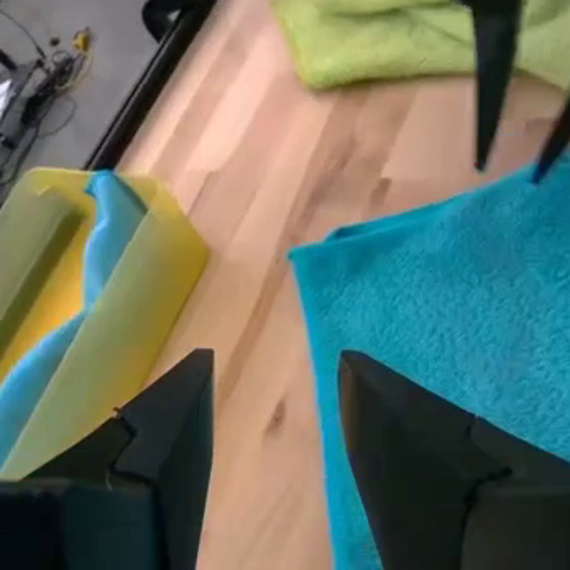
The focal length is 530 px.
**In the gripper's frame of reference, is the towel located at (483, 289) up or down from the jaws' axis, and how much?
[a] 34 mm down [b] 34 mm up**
a

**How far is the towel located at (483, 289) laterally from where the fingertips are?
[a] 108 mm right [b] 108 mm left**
a

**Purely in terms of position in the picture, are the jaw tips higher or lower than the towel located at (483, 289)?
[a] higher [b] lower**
b

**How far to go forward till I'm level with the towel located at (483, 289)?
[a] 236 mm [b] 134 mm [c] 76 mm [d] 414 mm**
b

